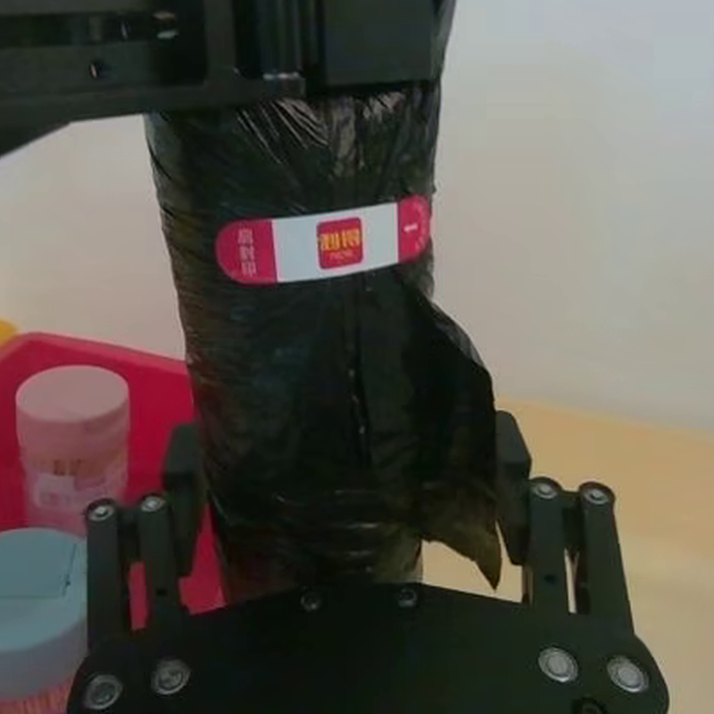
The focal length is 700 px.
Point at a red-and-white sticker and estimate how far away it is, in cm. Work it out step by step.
Location: (315, 247)
Opposite edges: (219, 259), (430, 228)
Size in the image = sqrt((430 - 219)**2 + (259 - 228)**2) = 213 px
Actual size ~ 3.4 cm
Depth = focal length * actual size / size in the image = 700 * 3.4 / 213 = 11.2 cm
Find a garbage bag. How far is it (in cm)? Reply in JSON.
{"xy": [345, 395], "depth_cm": 11.5}
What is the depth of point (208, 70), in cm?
9.0
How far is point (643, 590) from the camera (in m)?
0.36
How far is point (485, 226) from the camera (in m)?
0.42
